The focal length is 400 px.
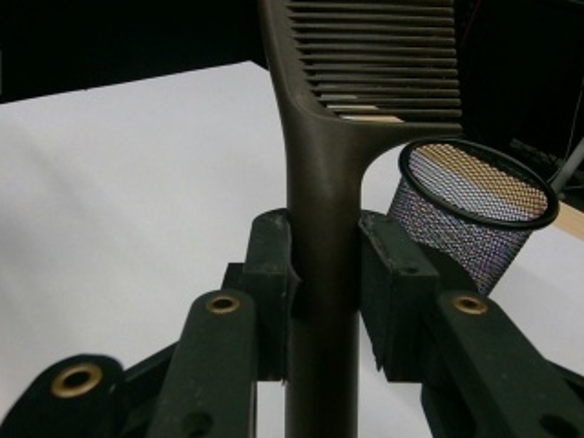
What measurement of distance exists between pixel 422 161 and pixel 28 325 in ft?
0.844

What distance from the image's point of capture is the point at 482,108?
1515mm

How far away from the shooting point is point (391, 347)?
73mm

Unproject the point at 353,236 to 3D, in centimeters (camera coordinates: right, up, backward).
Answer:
(1.3, -0.4, -8.3)

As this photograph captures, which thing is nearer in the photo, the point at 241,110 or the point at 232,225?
the point at 232,225

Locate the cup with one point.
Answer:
(471,208)

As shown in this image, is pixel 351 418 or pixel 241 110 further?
pixel 241 110

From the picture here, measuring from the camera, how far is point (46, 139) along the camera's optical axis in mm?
367

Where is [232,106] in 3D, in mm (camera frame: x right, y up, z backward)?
(-70, 133, -471)

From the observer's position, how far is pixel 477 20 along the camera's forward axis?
174.2 cm

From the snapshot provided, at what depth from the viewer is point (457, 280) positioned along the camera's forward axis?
213mm

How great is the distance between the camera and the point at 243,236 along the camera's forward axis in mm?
305

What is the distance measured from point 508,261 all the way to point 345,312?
0.178 m

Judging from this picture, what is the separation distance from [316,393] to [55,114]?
16.88 inches

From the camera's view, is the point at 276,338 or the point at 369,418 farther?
the point at 369,418

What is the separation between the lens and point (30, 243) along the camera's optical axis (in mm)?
270

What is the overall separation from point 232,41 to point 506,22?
939 millimetres

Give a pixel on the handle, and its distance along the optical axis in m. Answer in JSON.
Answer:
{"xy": [322, 227], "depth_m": 0.079}

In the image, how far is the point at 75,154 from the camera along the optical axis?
35.5 cm
